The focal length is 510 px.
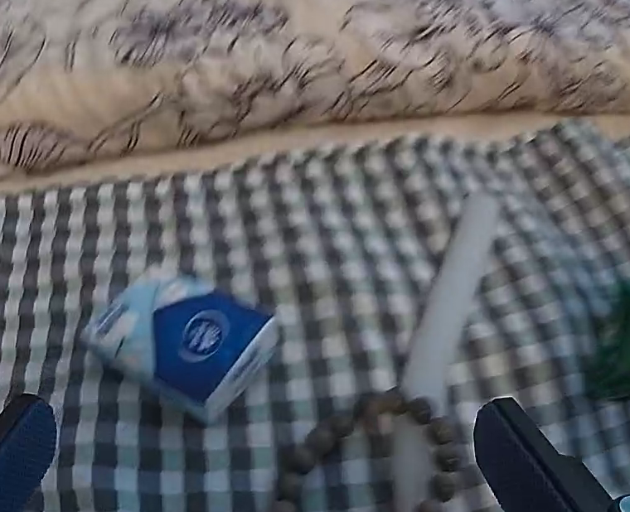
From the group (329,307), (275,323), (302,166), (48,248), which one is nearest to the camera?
(275,323)

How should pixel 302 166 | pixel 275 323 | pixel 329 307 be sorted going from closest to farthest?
pixel 275 323 < pixel 329 307 < pixel 302 166

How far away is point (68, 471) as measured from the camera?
0.597 ft

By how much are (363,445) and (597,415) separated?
0.372 feet

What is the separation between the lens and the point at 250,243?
273 mm

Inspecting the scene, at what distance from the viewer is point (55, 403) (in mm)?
207

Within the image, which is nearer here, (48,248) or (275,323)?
(275,323)

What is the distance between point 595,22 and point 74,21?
42.0 cm

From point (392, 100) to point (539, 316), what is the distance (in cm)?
17.4

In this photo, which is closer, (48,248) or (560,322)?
(560,322)

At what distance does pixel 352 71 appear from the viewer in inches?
12.47

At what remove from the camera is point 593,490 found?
0.240 feet

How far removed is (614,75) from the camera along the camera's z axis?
345 mm

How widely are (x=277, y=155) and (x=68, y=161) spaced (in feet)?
0.47

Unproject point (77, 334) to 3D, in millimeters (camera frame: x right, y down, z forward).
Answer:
(-118, 39, 233)

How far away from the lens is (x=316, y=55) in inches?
12.21

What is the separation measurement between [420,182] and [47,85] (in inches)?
9.73

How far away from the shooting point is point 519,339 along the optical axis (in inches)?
9.20

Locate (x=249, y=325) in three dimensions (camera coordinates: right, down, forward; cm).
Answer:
(-2.7, 2.9, 21.2)

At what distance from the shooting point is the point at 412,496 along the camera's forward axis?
178 mm

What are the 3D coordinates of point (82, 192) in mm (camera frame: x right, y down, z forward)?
(-145, -40, 296)

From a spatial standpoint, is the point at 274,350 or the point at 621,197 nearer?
the point at 274,350

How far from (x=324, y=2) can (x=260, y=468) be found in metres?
0.29
